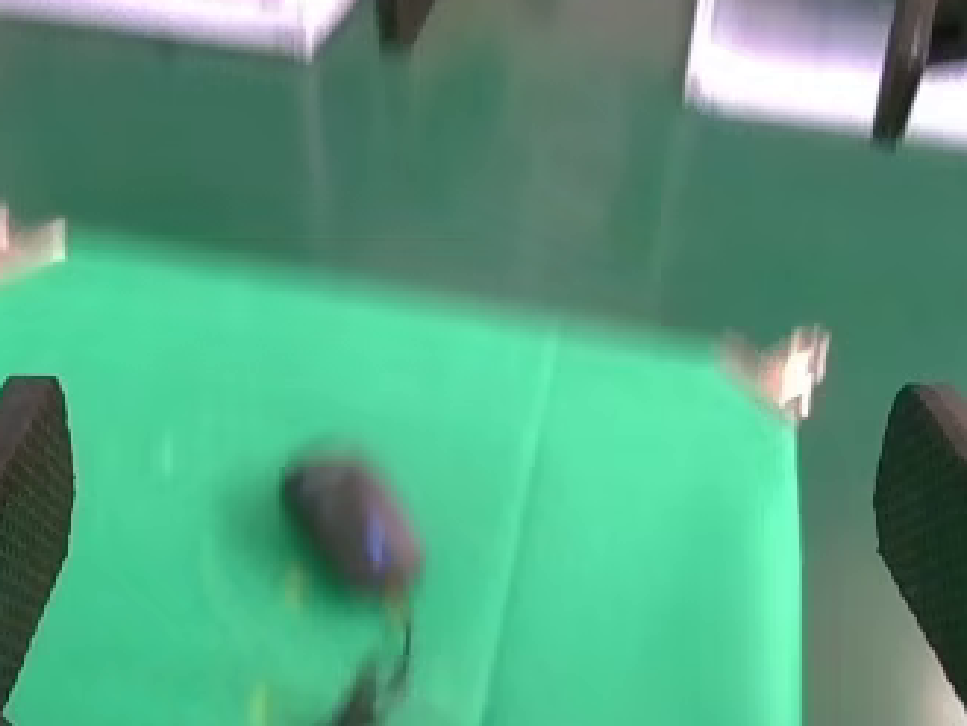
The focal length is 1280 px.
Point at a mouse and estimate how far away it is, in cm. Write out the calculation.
Pixel: (336, 501)
Edges: (309, 456), (402, 595)
Span in pixels = √((402 - 309)² + (595 - 456)²) = 167 px
Real span ≈ 7.8 cm
Depth = focal length × real span / span in pixels = 1280 × 7.8 / 167 = 59.8 cm
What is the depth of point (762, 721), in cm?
56.3
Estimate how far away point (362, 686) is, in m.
0.57
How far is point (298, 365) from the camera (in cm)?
70.3
